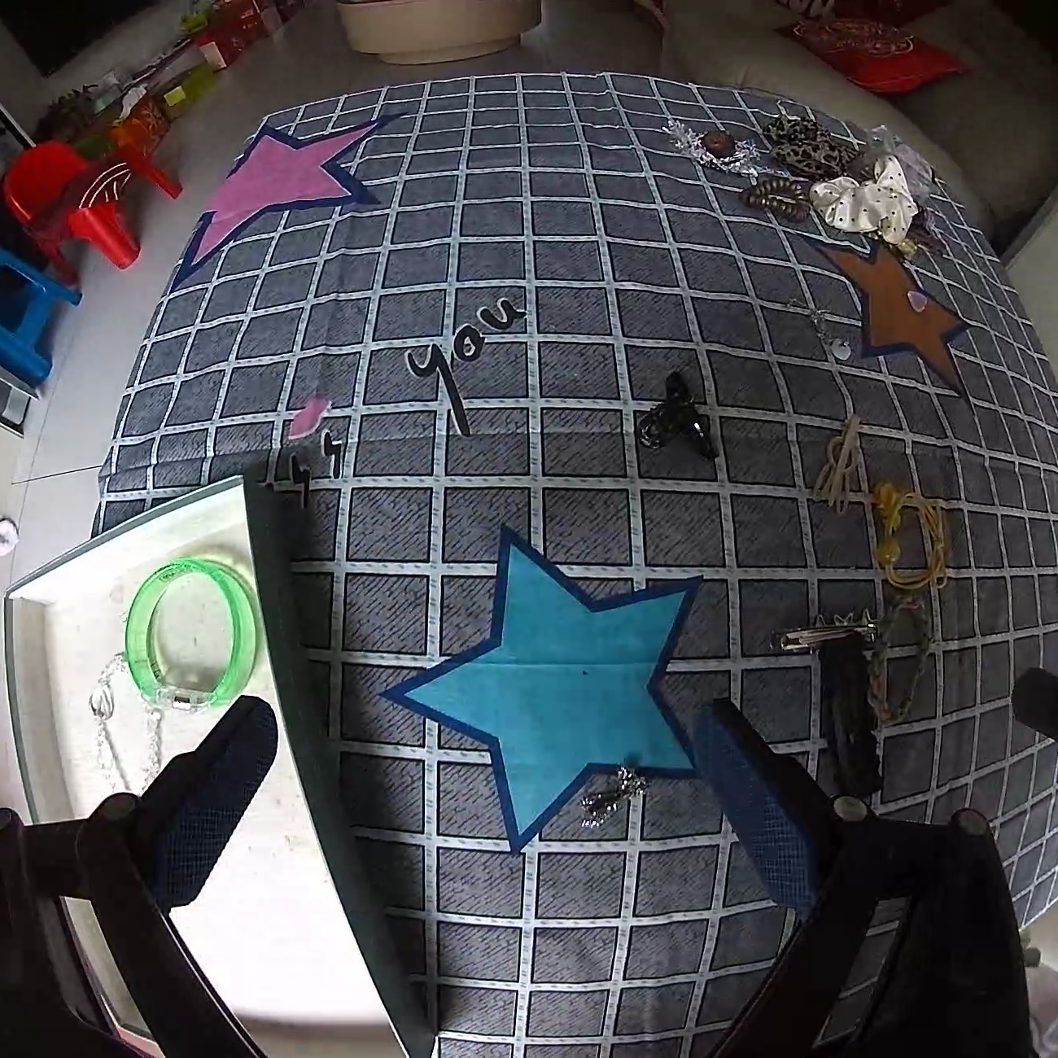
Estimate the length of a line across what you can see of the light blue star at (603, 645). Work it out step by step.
Physical size ≈ 10.6 cm
Edges: (485, 743), (684, 580)
Apparent size = √((684 - 485)² + (743 - 580)²) = 257 px
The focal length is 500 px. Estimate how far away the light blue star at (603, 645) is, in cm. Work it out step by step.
Distance = focal length · physical size / apparent size = 500 · 10.6 / 257 = 20.6 cm
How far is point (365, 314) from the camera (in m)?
0.24
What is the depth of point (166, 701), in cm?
19.7
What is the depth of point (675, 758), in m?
0.18
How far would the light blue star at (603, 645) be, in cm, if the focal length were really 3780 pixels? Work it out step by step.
Distance = focal length · physical size / apparent size = 3780 · 10.6 / 257 = 155.9 cm
